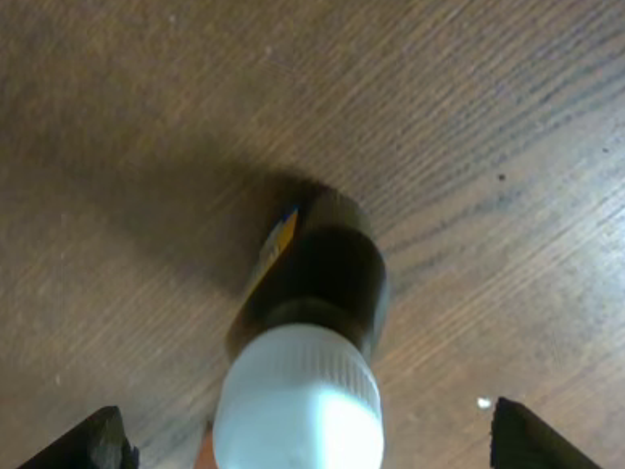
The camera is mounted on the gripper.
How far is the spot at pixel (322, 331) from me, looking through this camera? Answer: 9.8 cm
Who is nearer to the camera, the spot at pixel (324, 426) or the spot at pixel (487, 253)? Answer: the spot at pixel (324, 426)
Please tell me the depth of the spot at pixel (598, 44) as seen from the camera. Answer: 17.4 cm
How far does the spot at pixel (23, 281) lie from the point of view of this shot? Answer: 19.9 cm
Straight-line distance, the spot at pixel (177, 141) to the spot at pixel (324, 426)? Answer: 12.7 cm
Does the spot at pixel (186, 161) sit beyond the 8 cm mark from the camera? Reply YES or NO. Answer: YES
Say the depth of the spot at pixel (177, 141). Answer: 18.3 cm
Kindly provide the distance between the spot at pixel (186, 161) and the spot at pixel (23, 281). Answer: 8.2 cm
